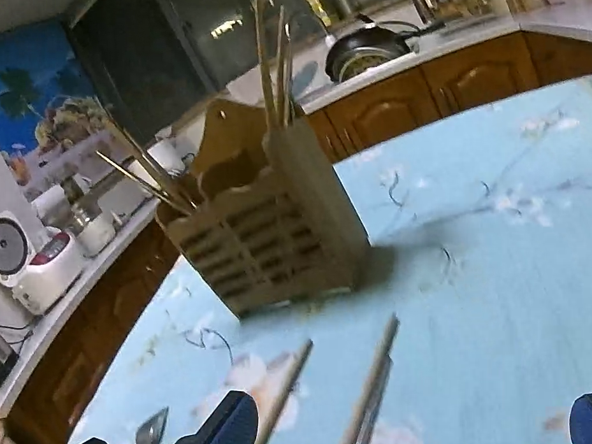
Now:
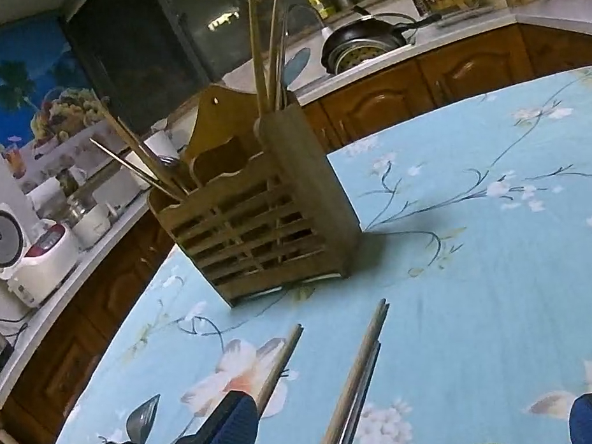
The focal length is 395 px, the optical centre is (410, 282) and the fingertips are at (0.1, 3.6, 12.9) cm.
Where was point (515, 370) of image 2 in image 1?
[527, 387]
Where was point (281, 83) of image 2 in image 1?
[289, 97]
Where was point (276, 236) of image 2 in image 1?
[285, 251]
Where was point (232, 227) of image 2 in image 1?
[240, 241]
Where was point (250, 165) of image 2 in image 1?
[258, 181]
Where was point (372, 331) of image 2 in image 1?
[383, 347]
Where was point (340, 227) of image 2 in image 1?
[349, 240]
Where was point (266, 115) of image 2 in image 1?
[275, 130]
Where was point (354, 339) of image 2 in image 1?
[365, 355]
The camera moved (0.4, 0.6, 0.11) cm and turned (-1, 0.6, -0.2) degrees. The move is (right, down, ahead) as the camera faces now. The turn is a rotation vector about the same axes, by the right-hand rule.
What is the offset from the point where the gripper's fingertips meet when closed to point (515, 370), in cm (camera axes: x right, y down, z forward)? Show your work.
In image 1: (527, 387)
Lens distortion: too large to triangulate
Depth ≈ 18.0 cm
Right of the camera ≈ 5.0 cm
Down from the camera ≈ 4.2 cm
Offset = (right, down, depth) - fingertips = (5.0, 4.2, 18.0) - (0.1, 3.6, 12.9) = (4.9, 0.6, 5.1) cm
Between the fingers? no
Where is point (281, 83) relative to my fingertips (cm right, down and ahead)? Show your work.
In image 1: (289, 97)
Lens distortion: too large to triangulate
Depth ≈ 26.1 cm
Right of the camera ≈ -9.8 cm
Down from the camera ≈ -15.2 cm
Offset = (right, down, depth) - fingertips = (-9.8, -15.2, 26.1) - (0.1, 3.6, 12.9) = (-9.9, -18.8, 13.2) cm
Between the fingers? no
